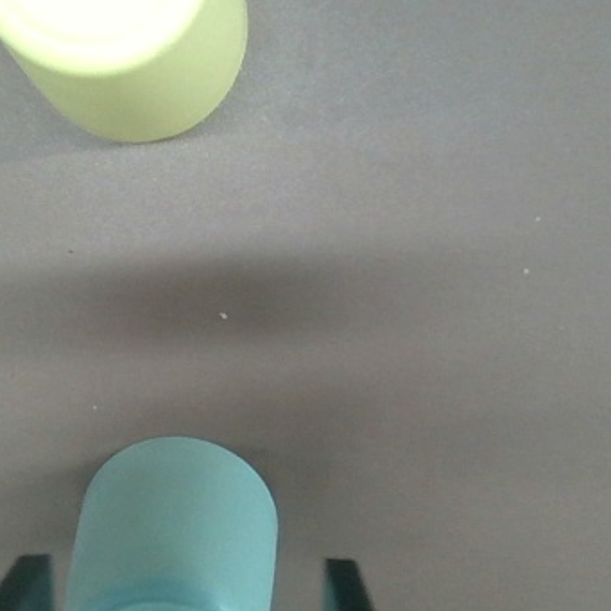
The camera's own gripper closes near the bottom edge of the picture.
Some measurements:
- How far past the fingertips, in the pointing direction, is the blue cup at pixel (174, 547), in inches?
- About 0.9 inches.
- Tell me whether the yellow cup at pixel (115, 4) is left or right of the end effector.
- Left.
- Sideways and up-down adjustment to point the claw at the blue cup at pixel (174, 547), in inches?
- 0.2 inches to the left, then 0.1 inches up.
